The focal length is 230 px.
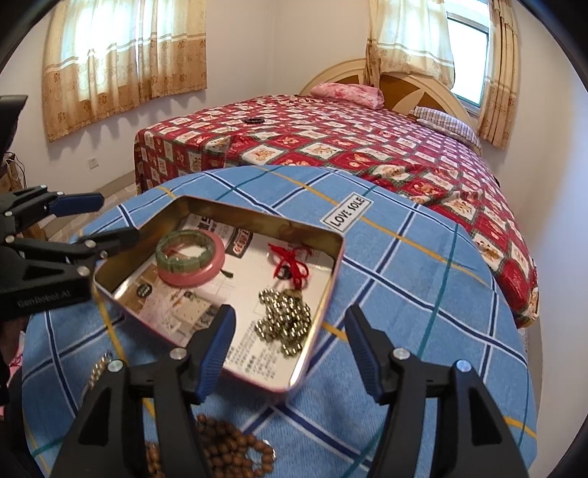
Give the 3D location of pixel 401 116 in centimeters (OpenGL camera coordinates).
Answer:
(94.2, 108.7, -162.9)

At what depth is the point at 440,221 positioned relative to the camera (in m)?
0.30

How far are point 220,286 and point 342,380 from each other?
14.0 cm

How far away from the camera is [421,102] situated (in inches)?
62.25

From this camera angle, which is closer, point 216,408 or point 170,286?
point 216,408

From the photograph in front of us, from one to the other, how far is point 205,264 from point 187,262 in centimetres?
1.9

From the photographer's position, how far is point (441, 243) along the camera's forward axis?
266 millimetres

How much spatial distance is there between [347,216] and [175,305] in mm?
236

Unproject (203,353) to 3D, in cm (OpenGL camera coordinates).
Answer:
(-3.4, -4.2, -7.3)

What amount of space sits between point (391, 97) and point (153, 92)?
2107mm

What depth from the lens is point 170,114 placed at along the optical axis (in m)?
1.64

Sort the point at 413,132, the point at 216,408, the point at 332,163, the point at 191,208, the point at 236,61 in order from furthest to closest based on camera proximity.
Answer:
the point at 236,61
the point at 413,132
the point at 332,163
the point at 191,208
the point at 216,408

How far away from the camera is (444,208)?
370 millimetres

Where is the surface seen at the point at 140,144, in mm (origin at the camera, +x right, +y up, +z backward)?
(-779, 495, -895)

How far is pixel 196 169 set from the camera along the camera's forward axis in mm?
666

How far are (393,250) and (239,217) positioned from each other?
0.606 feet

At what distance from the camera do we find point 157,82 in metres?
1.25

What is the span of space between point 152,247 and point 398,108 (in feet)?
7.58

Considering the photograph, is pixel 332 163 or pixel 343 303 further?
pixel 332 163

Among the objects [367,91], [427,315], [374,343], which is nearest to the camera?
[374,343]

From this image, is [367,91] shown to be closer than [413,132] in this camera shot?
No

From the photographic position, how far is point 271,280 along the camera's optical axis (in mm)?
220

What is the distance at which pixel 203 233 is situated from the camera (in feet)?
0.79
